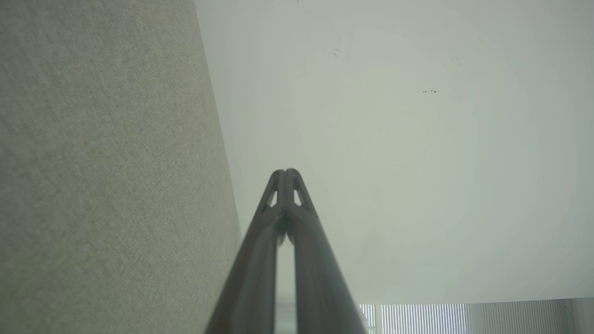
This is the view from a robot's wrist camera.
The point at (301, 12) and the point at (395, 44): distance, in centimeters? ~23.7cm
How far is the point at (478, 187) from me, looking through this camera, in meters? ~0.768m
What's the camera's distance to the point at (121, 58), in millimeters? ~173mm
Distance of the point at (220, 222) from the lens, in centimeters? ~38.8cm
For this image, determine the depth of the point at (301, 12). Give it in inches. ~19.7in
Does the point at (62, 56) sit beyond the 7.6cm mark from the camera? yes
